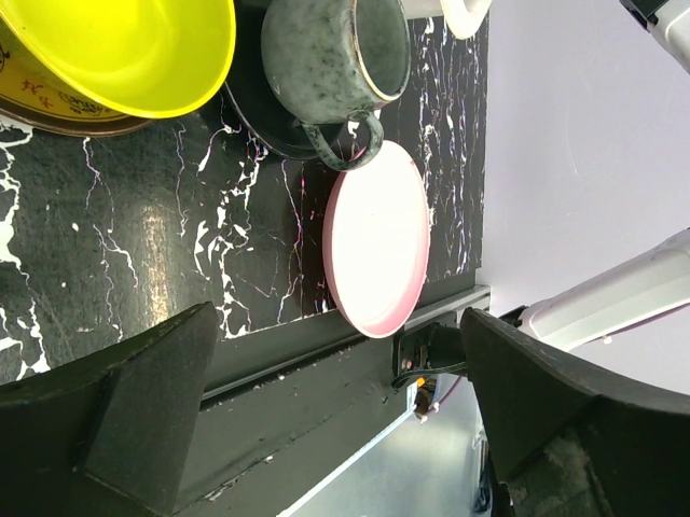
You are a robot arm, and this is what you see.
approach-axis distance from the jaw tips to the black saucer at x=253, y=120	7.0 inches.
the black saucer at x=253, y=120 side relative to gripper (left/right)	Left.
